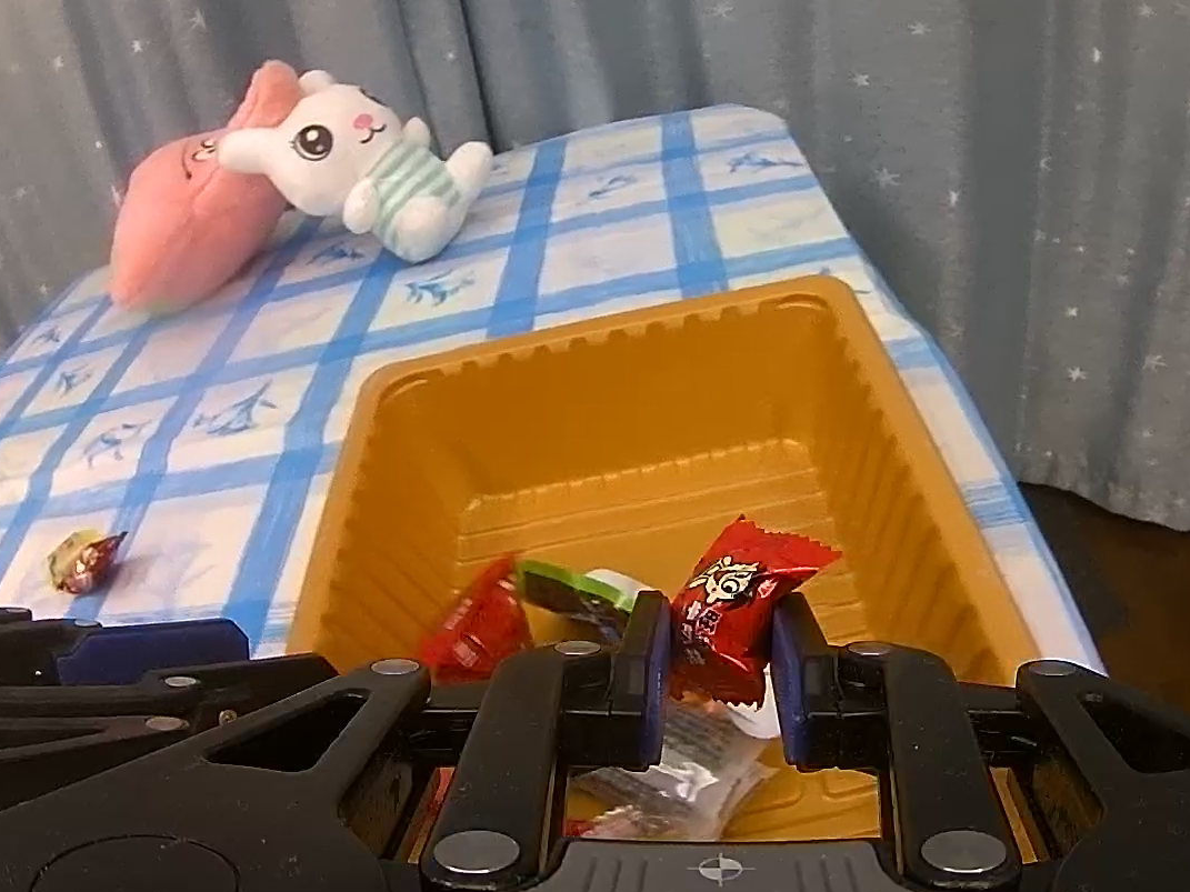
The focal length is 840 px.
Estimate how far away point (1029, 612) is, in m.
0.271
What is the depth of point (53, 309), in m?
0.663
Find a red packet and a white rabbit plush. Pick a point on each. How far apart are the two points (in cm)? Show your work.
Red packet: pixel (749, 564), depth ≈ 13.7 cm
White rabbit plush: pixel (341, 153), depth ≈ 50.3 cm
Difference in the image plane ≈ 32.8 cm
Depth difference = 50.3 - 13.7 = 36.6 cm
Straight-line distance = √(difference in the image plane² + depth difference²) = √(32.8² + 36.6²) = 49.1 cm
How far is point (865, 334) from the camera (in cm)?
30.7
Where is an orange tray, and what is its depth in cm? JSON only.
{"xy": [612, 439], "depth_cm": 35.4}
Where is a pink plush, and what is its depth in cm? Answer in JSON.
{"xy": [193, 223], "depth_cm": 52.4}
